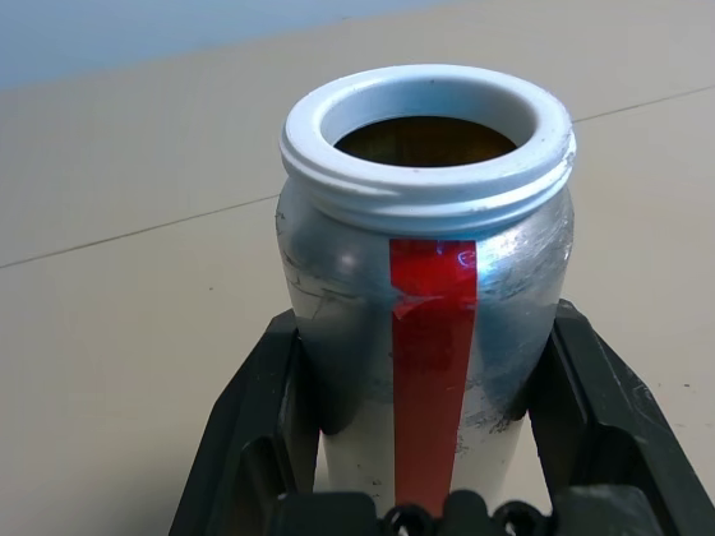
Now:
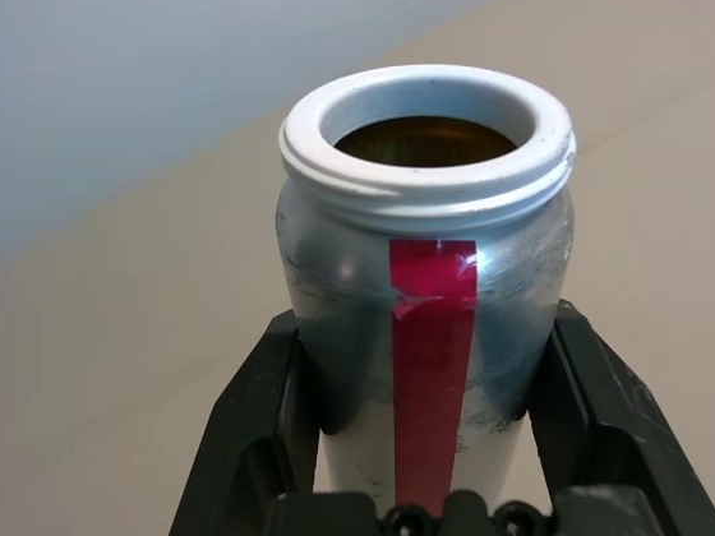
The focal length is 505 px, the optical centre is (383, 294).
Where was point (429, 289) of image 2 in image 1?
moved
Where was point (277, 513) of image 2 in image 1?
on the gripper
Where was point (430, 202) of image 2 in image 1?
moved
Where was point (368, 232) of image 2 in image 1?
moved
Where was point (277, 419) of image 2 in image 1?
on the gripper
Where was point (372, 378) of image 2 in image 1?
on the gripper
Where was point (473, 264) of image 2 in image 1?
moved
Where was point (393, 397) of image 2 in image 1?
on the gripper
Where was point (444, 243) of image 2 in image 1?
moved
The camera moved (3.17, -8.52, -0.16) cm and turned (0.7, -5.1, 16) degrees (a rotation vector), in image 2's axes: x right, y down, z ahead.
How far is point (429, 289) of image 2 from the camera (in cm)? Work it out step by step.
Same point in image 1: it moved, so can't triangulate
Estimated depth ≈ 7.2 cm
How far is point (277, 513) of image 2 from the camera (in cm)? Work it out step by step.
Same point in image 1: it moves with the camera, so can't triangulate
Estimated depth ≈ 6.2 cm
